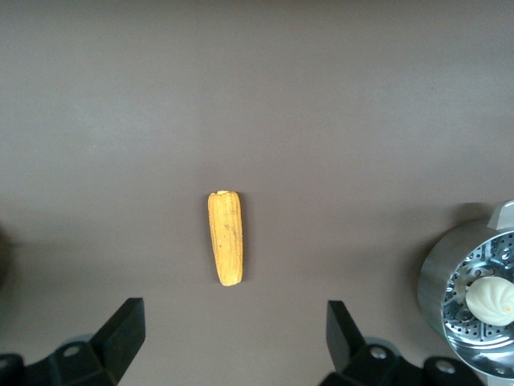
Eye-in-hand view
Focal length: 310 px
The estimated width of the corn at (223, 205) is 4.8 cm.
